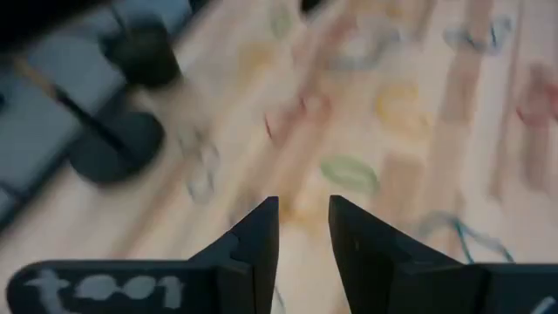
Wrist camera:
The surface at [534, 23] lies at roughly 17.6 inches from the camera.
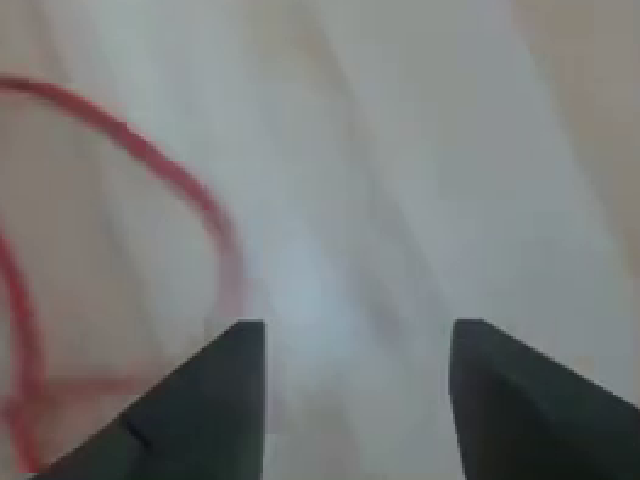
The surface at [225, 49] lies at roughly 6.3 inches from the camera.
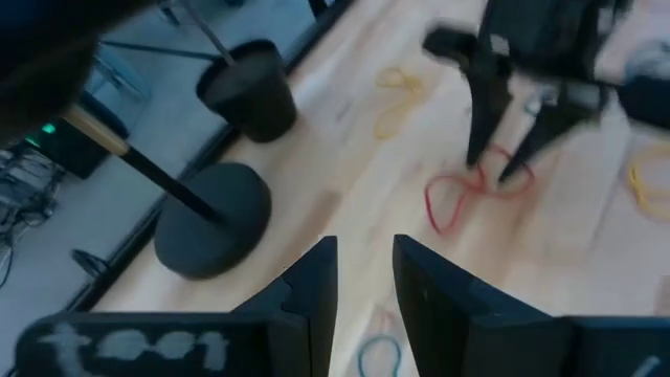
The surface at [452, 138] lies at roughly 14.3 inches from the camera.
